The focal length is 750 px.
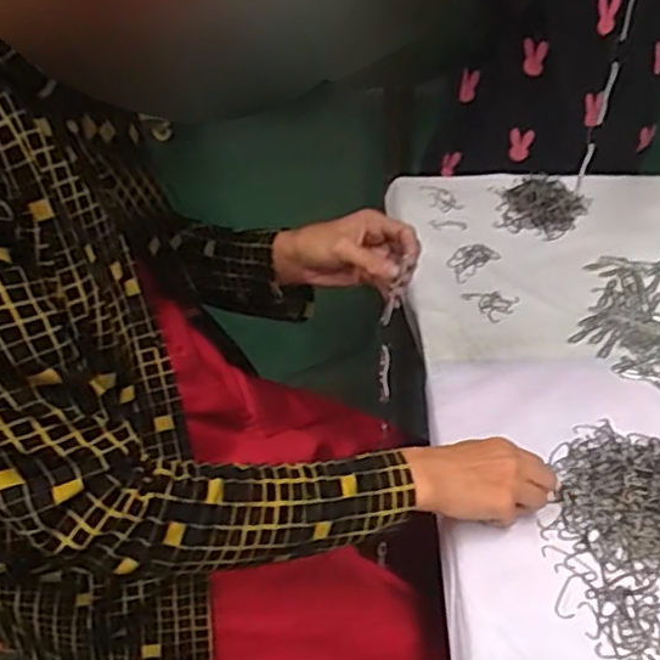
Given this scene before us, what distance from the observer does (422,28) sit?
121.1cm

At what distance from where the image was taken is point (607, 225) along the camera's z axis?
40.68 inches

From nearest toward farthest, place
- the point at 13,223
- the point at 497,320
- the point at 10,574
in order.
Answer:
1. the point at 13,223
2. the point at 10,574
3. the point at 497,320

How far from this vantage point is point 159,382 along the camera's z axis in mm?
660

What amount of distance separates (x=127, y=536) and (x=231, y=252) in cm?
33.4

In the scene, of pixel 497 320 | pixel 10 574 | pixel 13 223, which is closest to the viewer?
pixel 13 223

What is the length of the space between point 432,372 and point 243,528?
34.1 centimetres

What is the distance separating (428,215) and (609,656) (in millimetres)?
682

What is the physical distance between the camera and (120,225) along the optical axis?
25.56 inches

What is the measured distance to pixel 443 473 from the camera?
1.839 feet

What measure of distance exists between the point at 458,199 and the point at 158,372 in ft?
1.990

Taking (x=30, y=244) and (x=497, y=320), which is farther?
(x=497, y=320)

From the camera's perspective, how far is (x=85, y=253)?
0.563 m

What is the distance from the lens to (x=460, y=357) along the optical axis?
0.811 metres

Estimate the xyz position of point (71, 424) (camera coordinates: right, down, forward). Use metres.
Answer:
(-0.154, 0.059, 0.475)

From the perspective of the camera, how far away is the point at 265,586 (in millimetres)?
680

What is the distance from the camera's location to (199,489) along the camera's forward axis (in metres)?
0.504

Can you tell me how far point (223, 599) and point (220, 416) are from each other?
164 millimetres

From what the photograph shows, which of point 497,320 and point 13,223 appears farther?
point 497,320

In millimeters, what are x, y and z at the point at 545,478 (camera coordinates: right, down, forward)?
(183, 126, 609)

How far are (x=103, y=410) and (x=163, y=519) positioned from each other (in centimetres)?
7.8

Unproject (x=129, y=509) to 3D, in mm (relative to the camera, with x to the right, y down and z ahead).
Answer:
(-123, 114, 481)
